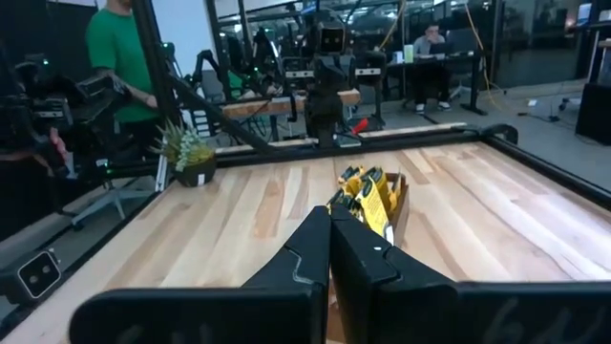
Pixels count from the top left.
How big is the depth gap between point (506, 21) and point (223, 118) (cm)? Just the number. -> 370
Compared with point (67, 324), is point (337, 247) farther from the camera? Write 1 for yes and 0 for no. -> 0
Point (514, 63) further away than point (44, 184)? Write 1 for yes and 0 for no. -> 1
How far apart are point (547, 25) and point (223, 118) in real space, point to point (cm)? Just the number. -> 554
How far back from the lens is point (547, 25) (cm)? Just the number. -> 439
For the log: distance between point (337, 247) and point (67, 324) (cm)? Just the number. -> 39
